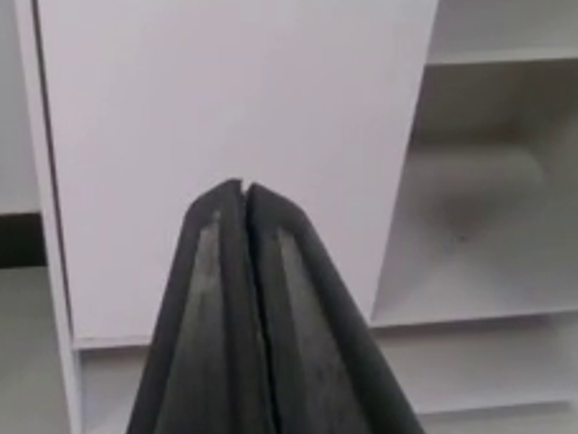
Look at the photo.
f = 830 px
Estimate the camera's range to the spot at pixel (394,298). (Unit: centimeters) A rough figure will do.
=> About 70 centimeters from the camera.
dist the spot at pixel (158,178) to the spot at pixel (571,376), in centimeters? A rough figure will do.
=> approx 46 centimeters
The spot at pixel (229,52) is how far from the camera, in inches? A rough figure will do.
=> Close to 20 inches.
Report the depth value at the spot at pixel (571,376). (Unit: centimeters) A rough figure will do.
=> 80 centimeters from the camera.
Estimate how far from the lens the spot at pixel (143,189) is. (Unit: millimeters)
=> The spot at pixel (143,189) sits about 549 millimeters away.
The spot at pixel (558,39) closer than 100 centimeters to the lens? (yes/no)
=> Yes.
